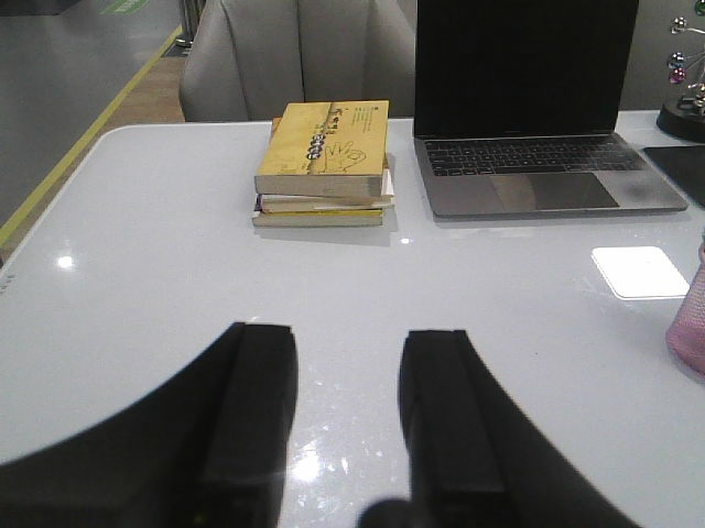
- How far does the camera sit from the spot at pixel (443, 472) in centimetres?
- 7.2 cm
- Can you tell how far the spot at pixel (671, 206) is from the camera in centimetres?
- 64.8 cm
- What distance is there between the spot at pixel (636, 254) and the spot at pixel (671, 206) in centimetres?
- 11.2 cm
